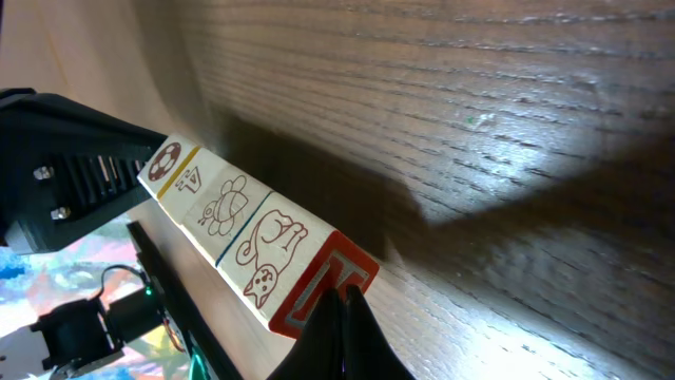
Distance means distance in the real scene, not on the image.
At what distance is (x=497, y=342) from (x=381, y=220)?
4.1 centimetres

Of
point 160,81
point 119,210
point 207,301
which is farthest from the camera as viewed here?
point 207,301

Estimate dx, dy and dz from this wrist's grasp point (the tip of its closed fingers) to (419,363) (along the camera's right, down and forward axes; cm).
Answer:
(2.7, 2.1, 1.4)

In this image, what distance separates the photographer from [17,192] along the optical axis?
0.485ft

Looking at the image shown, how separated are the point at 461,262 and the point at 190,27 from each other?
0.488 feet

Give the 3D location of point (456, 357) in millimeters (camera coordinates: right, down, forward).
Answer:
(34, 47, 94)

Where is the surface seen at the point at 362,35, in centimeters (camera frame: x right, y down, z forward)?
(0.7, -3.6, 8.0)

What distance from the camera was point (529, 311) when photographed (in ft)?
0.233

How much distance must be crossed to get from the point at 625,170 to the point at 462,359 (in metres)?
0.065

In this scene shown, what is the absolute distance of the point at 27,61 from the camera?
72.8 centimetres

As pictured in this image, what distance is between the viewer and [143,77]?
0.797 ft

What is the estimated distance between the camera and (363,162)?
95 mm

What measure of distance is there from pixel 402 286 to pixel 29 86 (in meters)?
0.973

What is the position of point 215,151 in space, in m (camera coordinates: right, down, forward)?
(-0.064, -0.020, 0.183)

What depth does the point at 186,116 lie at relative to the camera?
0.660 feet

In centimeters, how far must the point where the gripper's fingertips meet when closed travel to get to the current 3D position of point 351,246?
1.9

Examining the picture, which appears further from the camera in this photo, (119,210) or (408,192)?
(119,210)

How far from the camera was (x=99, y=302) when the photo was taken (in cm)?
46.7

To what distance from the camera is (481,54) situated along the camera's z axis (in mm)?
61

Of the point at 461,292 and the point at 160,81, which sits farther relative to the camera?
the point at 160,81

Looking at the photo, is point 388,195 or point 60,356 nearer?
point 388,195

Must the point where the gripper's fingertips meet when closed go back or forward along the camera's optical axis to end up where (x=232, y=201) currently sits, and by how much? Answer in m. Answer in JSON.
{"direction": "forward", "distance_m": 0.026}

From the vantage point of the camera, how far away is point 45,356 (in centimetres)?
40.7

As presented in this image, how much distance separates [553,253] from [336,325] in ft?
0.146

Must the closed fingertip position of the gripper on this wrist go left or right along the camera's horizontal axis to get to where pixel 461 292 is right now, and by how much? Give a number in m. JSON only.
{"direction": "right", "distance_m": 0.031}

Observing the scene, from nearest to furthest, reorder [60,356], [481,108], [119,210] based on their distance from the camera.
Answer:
[481,108] → [119,210] → [60,356]
